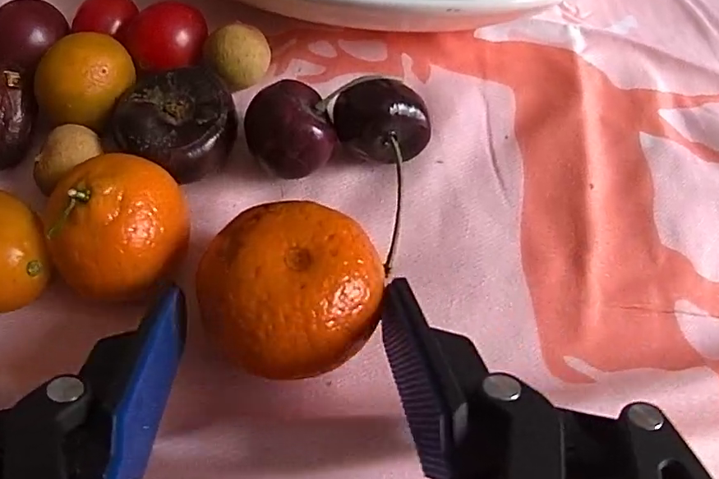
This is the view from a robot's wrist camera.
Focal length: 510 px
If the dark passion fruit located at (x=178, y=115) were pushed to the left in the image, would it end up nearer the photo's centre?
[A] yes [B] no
B

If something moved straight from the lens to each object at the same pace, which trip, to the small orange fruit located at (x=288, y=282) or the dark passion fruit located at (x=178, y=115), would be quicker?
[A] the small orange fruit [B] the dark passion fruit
A

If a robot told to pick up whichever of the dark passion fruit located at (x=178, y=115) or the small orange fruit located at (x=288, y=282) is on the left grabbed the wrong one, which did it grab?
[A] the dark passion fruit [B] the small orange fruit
B

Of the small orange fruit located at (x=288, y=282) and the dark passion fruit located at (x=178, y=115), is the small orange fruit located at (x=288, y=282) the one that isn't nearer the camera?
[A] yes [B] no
B

